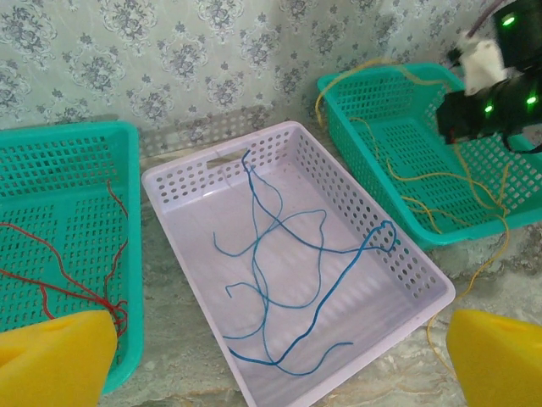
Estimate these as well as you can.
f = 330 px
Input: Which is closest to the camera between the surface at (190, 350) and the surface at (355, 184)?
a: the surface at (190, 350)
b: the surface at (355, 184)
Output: a
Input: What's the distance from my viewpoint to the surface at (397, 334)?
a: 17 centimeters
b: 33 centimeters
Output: b
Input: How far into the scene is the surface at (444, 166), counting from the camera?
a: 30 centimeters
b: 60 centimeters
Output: b
